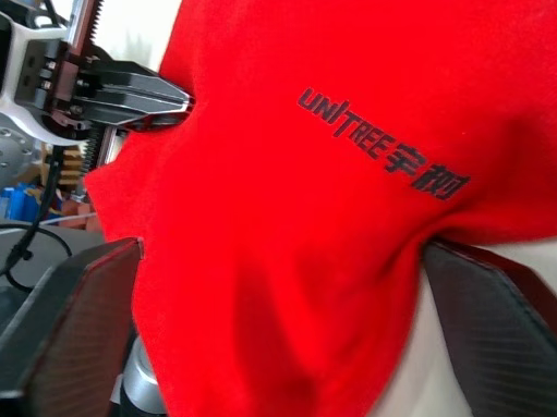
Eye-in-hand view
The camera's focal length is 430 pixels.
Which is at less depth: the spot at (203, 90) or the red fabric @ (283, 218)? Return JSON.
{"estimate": "red fabric @ (283, 218)"}
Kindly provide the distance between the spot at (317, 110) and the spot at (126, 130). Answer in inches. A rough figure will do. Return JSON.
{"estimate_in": 6}
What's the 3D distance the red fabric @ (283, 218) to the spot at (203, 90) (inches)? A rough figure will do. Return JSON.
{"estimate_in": 3}
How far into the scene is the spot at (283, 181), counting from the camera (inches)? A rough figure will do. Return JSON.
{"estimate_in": 5}
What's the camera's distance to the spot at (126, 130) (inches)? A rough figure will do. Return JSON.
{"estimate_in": 9}
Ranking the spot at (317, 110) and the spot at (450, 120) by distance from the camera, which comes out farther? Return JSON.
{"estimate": "spot at (317, 110)"}
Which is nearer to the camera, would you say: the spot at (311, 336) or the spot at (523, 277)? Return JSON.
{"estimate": "spot at (523, 277)"}
